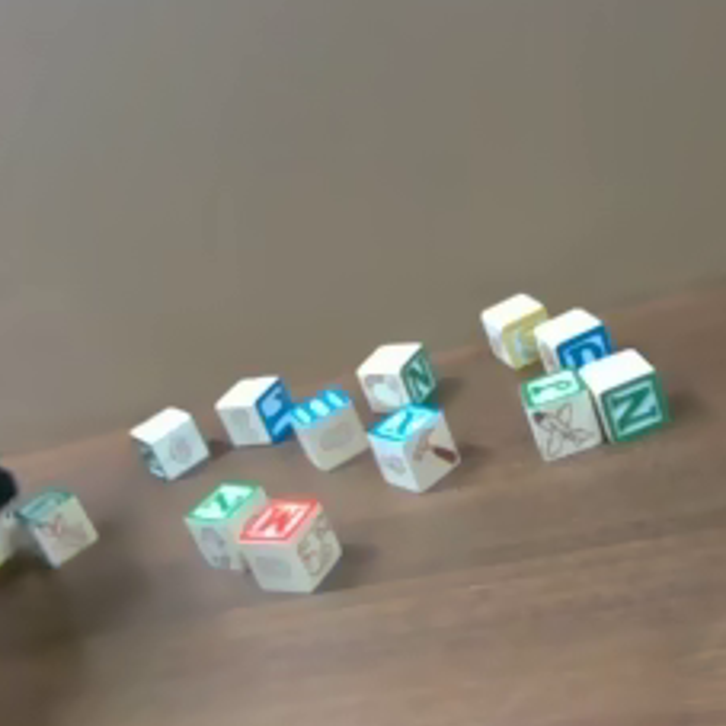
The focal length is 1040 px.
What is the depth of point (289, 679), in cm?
41.3
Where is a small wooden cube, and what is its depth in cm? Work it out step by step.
Pixel: (558, 407)
Edge pixels: (549, 376), (574, 452)
Apparent size = √((574 − 549)² + (452 − 376)²) = 80 px
Physical size ≈ 3.8 cm
Distance = focal length × physical size ÷ apparent size = 1040 × 3.8 ÷ 80 = 49.4 cm
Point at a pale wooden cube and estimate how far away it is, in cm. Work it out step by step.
Pixel: (289, 538)
Edge pixels: (268, 503), (311, 588)
Apparent size = √((311 − 268)² + (588 − 503)²) = 95 px
Physical size ≈ 4.4 cm
Distance = focal length × physical size ÷ apparent size = 1040 × 4.4 ÷ 95 = 48.2 cm
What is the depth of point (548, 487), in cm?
47.4
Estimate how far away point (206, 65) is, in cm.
59.2
